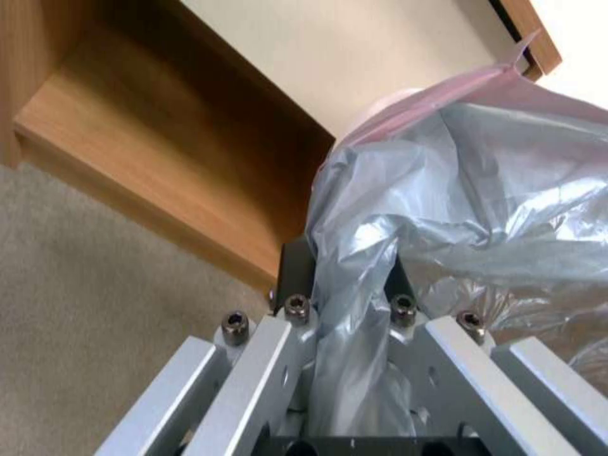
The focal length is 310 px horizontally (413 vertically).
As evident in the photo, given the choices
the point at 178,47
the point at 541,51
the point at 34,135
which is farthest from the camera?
the point at 178,47

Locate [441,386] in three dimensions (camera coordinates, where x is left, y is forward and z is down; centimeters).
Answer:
(-3.6, 8.1, 3.2)

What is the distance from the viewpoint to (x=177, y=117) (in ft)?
1.539

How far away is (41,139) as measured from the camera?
0.347m

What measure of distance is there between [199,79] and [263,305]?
31.0cm

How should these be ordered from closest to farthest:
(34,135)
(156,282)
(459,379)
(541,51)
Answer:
(459,379) → (541,51) → (34,135) → (156,282)

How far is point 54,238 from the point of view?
0.374m

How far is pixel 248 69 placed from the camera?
23.81 inches

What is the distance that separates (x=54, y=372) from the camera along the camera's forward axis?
33.0cm

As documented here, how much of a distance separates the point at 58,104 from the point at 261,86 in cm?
34.5

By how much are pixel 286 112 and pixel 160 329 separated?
398 millimetres

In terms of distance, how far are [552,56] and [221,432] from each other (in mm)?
294

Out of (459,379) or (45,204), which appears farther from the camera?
(45,204)

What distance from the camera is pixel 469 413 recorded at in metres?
0.071

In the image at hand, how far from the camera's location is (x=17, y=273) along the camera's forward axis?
342 millimetres

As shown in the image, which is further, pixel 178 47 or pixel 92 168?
pixel 178 47

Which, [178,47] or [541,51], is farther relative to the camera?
[178,47]

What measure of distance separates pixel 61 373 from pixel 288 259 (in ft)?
1.151

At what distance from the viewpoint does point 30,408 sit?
0.309 meters

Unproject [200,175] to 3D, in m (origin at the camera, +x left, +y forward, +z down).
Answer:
(0.154, 0.458, -0.057)

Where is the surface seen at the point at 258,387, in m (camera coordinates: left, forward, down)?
(0.011, 0.071, 0.028)

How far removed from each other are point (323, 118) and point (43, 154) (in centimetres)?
34.4

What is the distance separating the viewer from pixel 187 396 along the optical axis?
0.241ft
